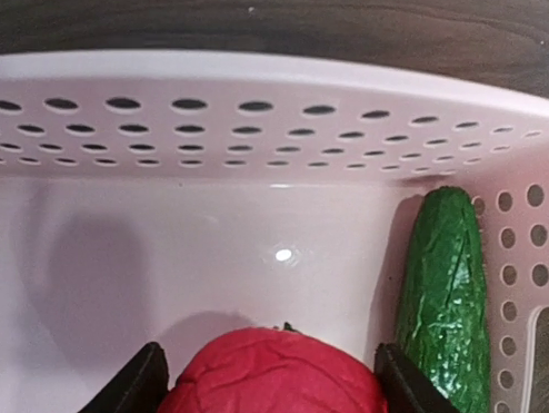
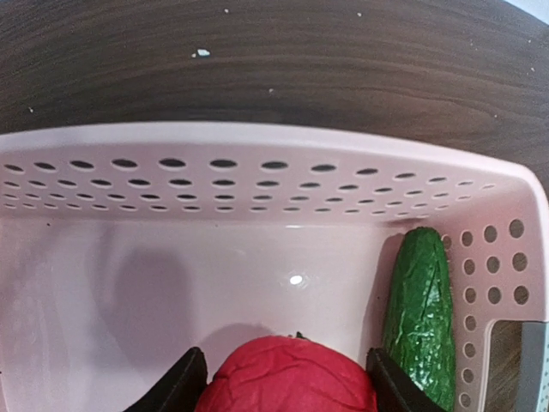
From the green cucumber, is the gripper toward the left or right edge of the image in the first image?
left
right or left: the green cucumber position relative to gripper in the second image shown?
right
